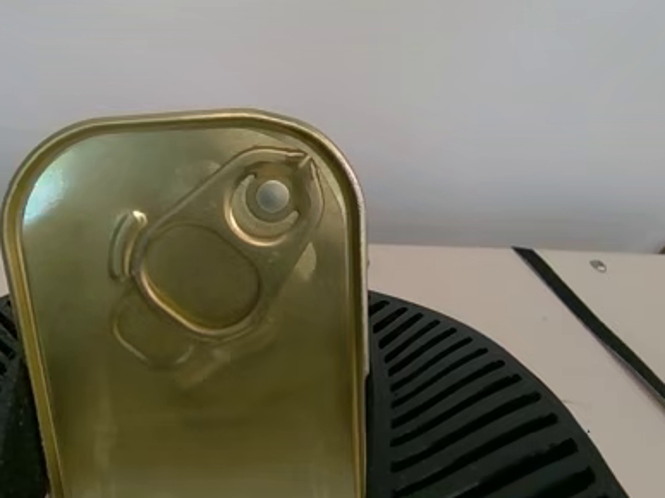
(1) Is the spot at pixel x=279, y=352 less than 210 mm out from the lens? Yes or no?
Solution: Yes
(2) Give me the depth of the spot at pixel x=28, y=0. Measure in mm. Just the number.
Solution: 299
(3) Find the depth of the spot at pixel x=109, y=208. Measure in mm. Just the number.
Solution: 93
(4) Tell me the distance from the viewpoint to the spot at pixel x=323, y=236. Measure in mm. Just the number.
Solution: 98
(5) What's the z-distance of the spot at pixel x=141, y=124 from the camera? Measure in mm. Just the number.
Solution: 93
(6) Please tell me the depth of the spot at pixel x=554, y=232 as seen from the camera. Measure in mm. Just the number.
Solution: 614
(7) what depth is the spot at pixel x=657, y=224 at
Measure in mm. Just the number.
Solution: 683
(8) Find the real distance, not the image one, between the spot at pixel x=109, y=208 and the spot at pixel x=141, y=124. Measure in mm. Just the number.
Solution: 13
